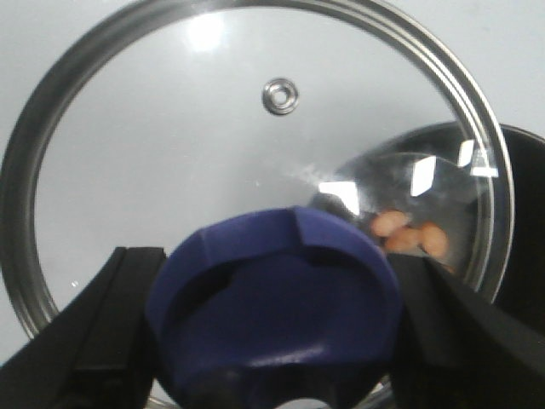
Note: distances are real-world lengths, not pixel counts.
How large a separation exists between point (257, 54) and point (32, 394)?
0.880 feet

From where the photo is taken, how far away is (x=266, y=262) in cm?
8.3

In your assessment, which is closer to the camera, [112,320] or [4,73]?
[112,320]

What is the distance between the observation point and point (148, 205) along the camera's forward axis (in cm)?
30.1

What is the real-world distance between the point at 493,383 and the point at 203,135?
0.834 ft

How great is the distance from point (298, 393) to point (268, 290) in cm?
2.2

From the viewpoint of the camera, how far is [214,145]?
0.30 metres

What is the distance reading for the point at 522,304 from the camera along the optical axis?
307 millimetres

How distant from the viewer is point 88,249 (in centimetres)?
29.9

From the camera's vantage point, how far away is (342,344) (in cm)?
8.6

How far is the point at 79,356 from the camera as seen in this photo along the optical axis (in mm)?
73

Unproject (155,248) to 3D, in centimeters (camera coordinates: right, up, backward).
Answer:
(-3.0, -1.6, -10.7)

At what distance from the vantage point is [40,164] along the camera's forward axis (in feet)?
0.82

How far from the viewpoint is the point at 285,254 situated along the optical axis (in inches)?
3.24

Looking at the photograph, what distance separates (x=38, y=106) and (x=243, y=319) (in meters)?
0.21

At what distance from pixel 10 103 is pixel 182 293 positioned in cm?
27.9

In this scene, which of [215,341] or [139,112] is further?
[139,112]

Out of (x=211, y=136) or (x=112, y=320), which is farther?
(x=211, y=136)

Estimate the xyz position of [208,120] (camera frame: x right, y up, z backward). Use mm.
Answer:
(-47, 47, -300)

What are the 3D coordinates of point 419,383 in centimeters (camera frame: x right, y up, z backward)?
(2.8, -3.8, -8.1)

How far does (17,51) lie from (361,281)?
304 mm
